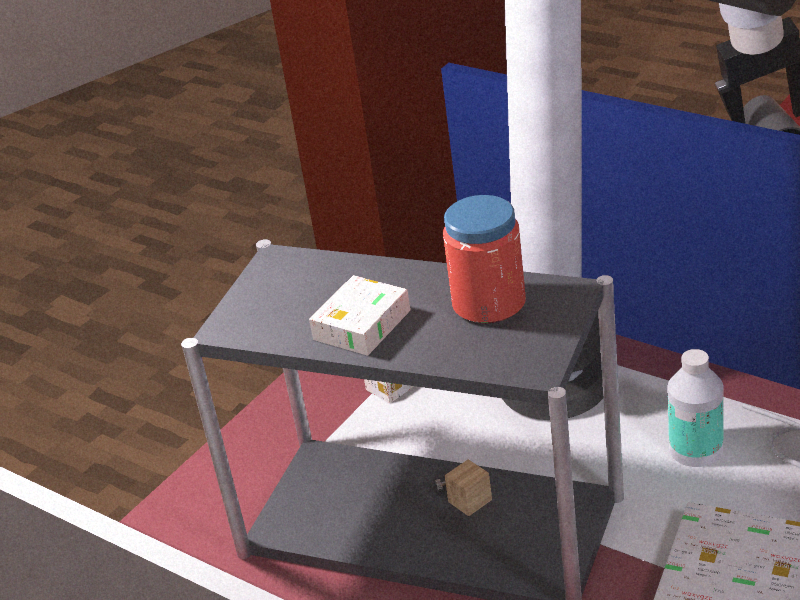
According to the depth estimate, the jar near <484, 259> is 1.46 meters from the camera.
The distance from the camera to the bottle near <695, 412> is 1.70 meters.
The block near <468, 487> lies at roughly 1.69 meters from the camera.
